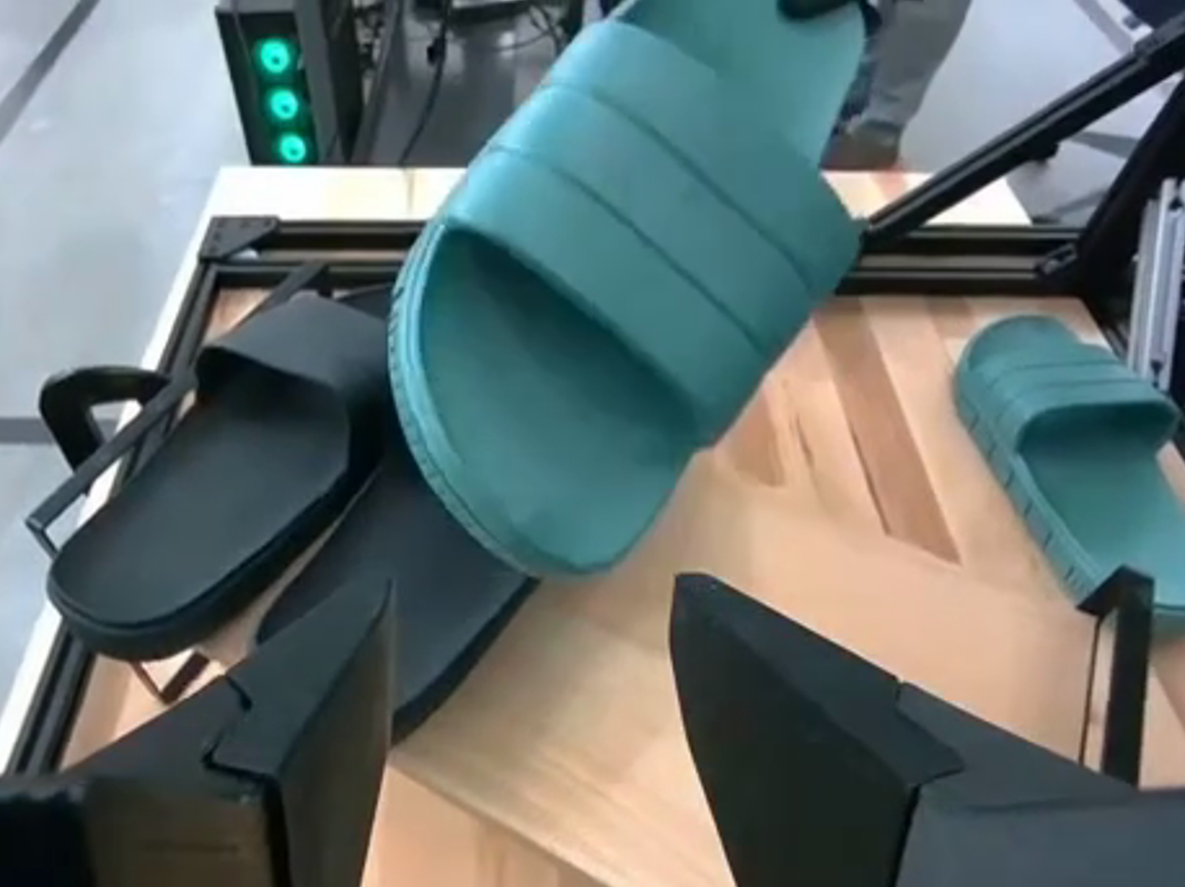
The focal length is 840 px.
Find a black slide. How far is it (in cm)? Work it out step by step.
Position in the image: (247, 484)
Edge pixels: (111, 656), (359, 311)
Size in pixels = √((359 - 111)² + (656 - 311)²) = 425 px
Real size ≈ 18.4 cm
Depth = focal length · real size / size in pixels = 840 · 18.4 / 425 = 36.4 cm
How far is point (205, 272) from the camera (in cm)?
70.9
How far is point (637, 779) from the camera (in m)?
0.315
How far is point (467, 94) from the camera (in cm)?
235.3
